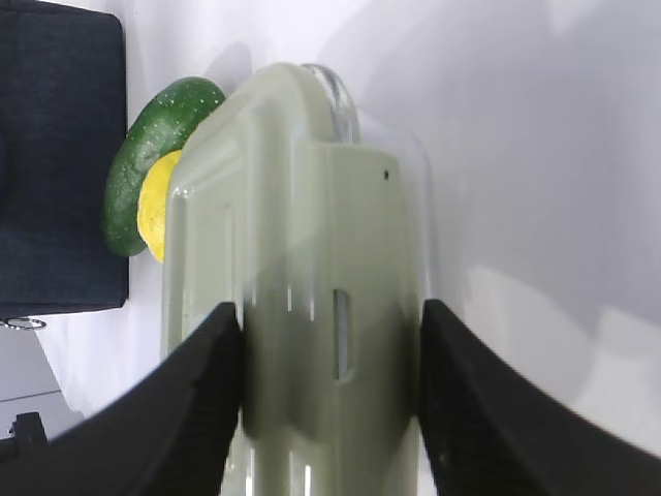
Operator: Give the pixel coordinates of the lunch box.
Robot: (301, 311)
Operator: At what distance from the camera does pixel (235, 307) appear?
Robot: 4.6 inches
